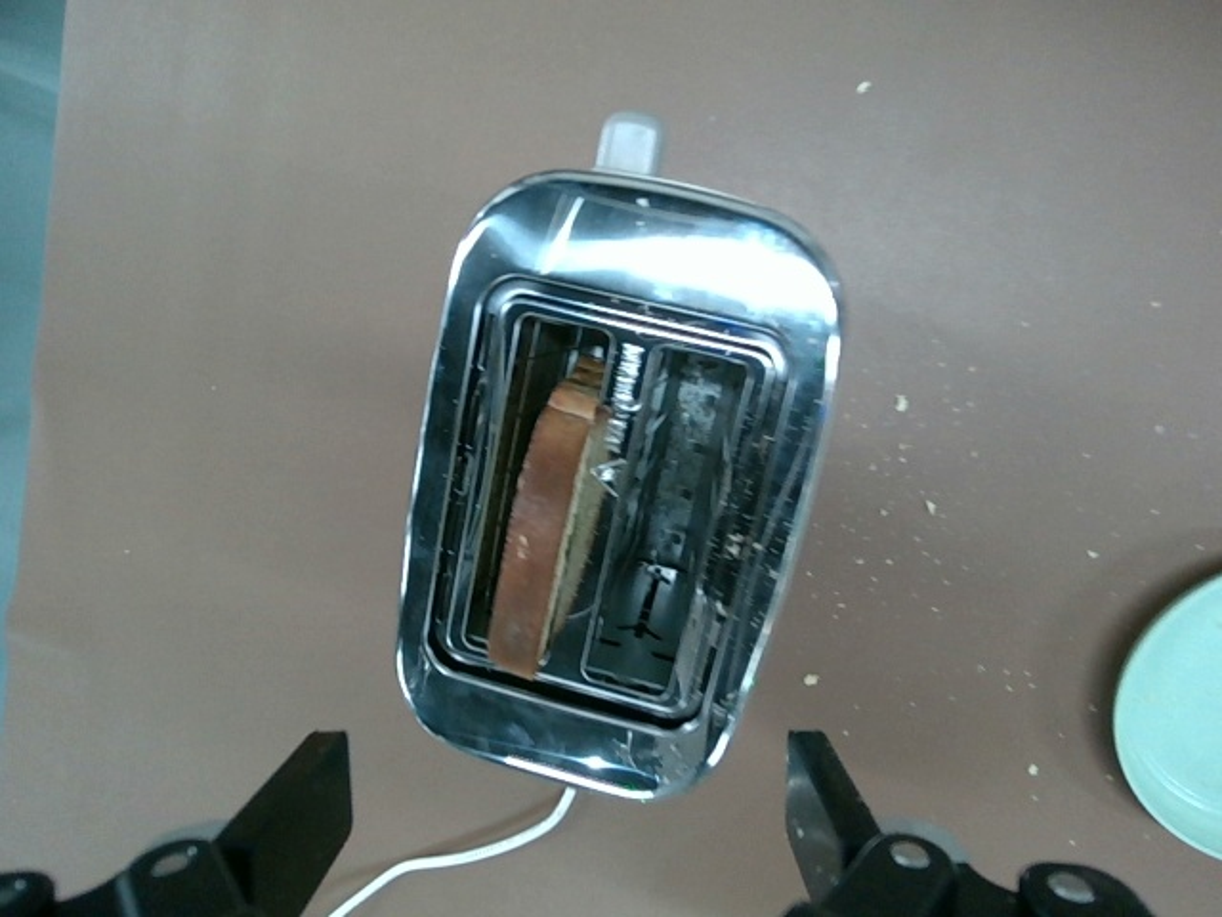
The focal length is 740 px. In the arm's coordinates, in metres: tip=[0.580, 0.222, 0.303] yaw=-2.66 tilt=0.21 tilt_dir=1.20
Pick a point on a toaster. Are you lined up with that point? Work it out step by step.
Toaster: pixel (621, 509)
Where the gripper would land: (652, 529)
Offset right in the image ≈ -0.010 m
Offset up in the image ≈ 0.015 m
Image right, in the arm's axes = (cos(yaw), sin(yaw)) = (cos(-2.66), sin(-2.66)) = (-0.886, -0.463)
Image up, in the arm's axes = (-sin(yaw), cos(yaw)) = (0.463, -0.886)
Move = offset right · image right + offset up · image up = -0.010 · (-0.886, -0.463) + 0.015 · (0.463, -0.886) = (0.016, -0.009) m
Goal = tip + move = (0.580, 0.222) + (0.016, -0.009) = (0.596, 0.213) m
Length of the move = √(0.016² + (-0.009)²) = 0.018 m
Lined up (within 0.02 m)? 0.018 < 0.02, so yes
